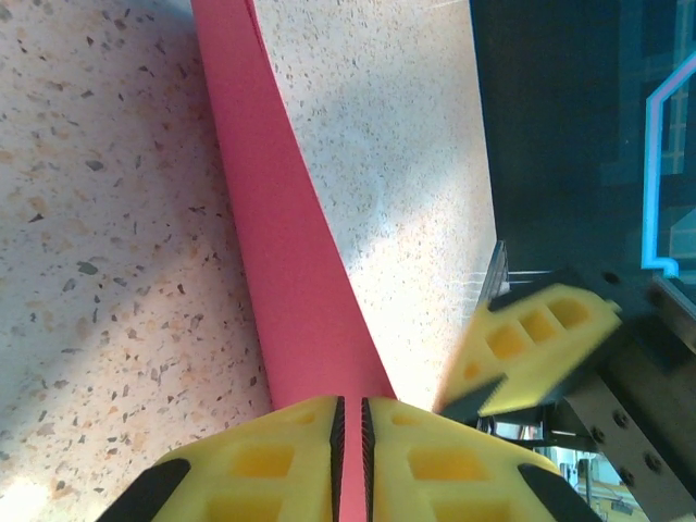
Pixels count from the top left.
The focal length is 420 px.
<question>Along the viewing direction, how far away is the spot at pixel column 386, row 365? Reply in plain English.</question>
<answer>Along the camera's viewing axis, the spot at pixel column 386, row 365 is 266 millimetres out.</answer>
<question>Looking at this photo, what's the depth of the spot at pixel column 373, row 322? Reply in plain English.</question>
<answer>In this image, the depth of the spot at pixel column 373, row 322 is roughly 251 millimetres.</answer>
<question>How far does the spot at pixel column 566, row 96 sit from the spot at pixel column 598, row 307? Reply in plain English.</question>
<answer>The straight-line distance between the spot at pixel column 598, row 307 and the spot at pixel column 566, row 96 is 542 millimetres.</answer>
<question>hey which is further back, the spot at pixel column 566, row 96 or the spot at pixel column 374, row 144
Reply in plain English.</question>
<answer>Ranking the spot at pixel column 566, row 96 and the spot at pixel column 374, row 144 by depth, the farther comes out as the spot at pixel column 566, row 96.</answer>
